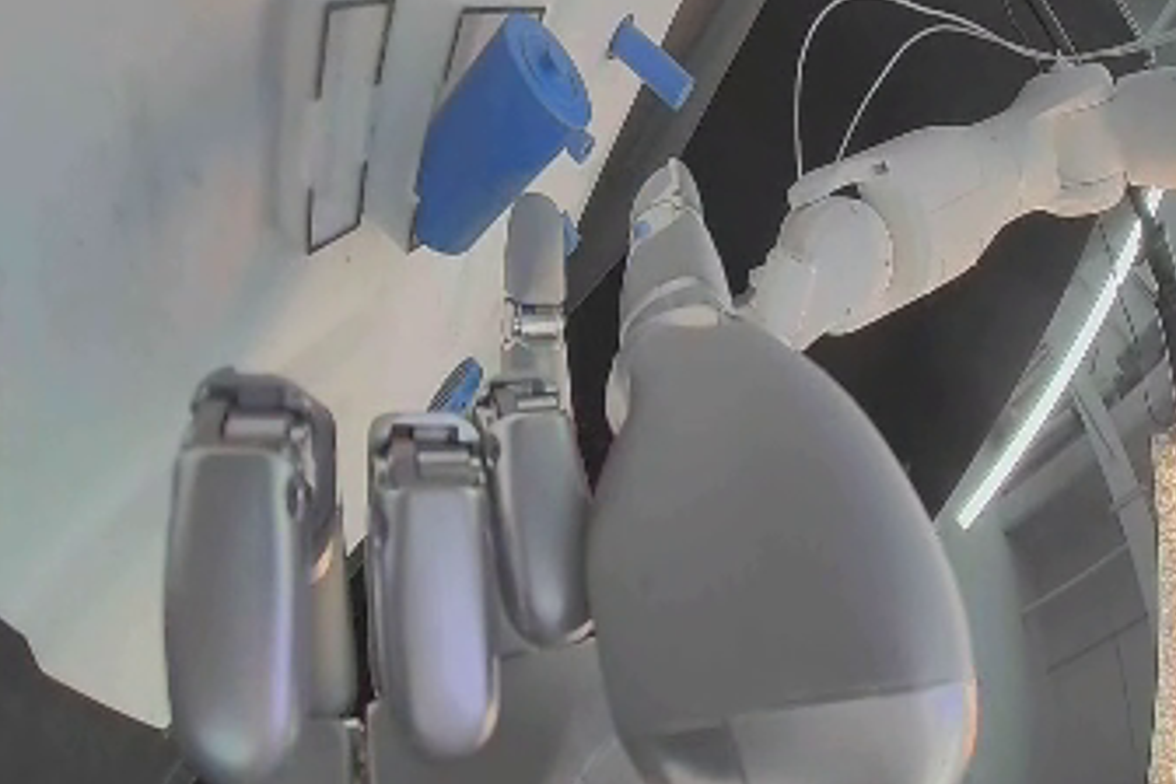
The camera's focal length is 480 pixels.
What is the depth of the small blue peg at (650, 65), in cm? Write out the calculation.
True size ≈ 4.5 cm
Edge pixels: (615, 33), (687, 100)
Size in pixels = √((687 − 615)² + (100 − 33)²) = 98 px
Distance = focal length × true size ÷ size in pixels = 480 × 4.5 ÷ 98 = 22.0 cm
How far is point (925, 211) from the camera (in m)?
0.324
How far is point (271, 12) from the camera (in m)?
0.073
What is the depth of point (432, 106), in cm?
11.9
